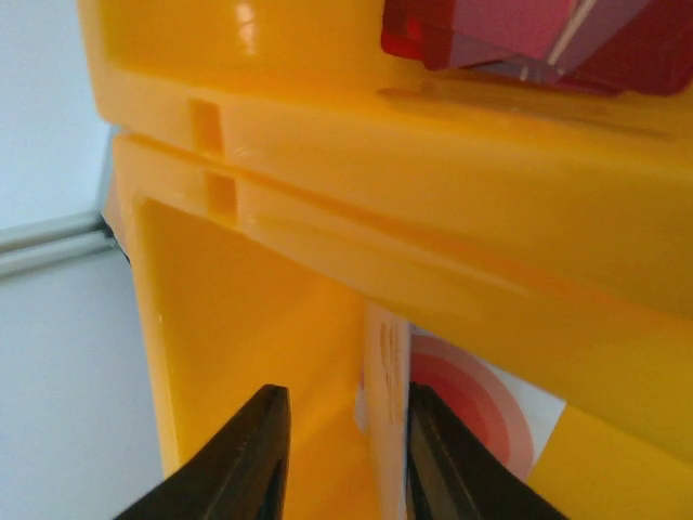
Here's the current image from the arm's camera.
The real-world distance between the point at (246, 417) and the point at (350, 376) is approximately 7.9cm.
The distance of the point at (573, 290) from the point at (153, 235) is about 7.2cm.
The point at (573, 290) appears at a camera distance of 3.4cm.
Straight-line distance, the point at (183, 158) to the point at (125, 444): 30.9cm.
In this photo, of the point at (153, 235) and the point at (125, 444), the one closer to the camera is the point at (153, 235).
